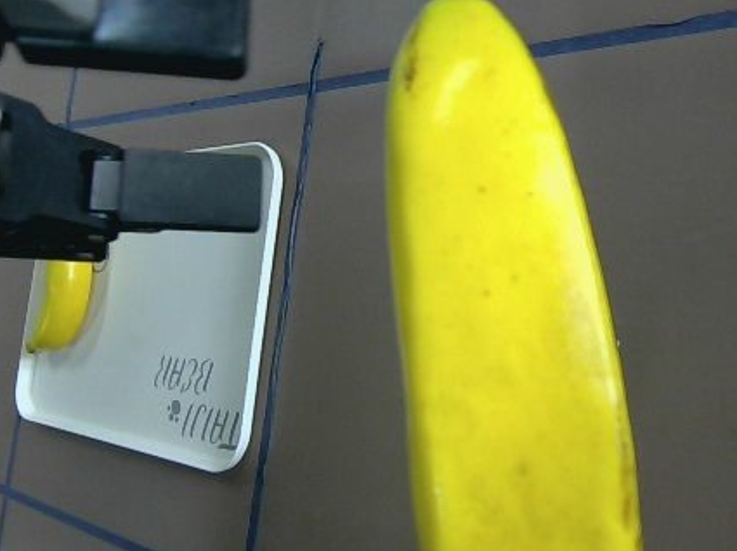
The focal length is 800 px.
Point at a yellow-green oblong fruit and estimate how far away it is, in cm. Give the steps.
Position in the image: (522, 465)
Opposite edges: (403, 352), (612, 334)
Span in pixels = sqrt((612 - 403)^2 + (352 - 334)^2) = 210 px
Real span ≈ 3.3 cm
Distance = focal length * real span / span in pixels = 800 * 3.3 / 210 = 12.6 cm
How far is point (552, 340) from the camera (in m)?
0.122
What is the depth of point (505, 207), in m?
0.127
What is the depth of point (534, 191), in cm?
12.8
